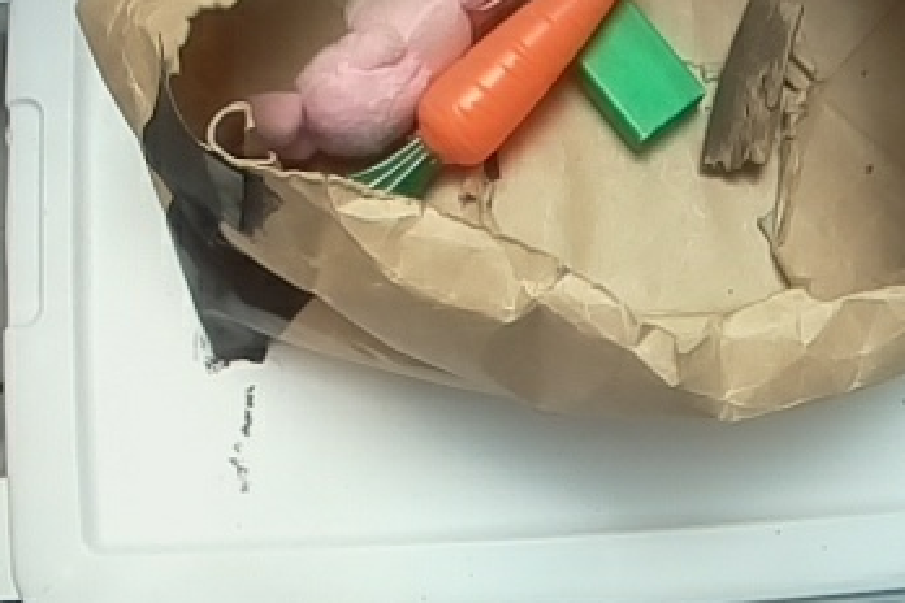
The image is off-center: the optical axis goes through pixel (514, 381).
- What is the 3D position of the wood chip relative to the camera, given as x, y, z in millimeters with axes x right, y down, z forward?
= (80, -100, 283)
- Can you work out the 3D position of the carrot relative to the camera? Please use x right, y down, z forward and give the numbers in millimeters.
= (5, -106, 275)
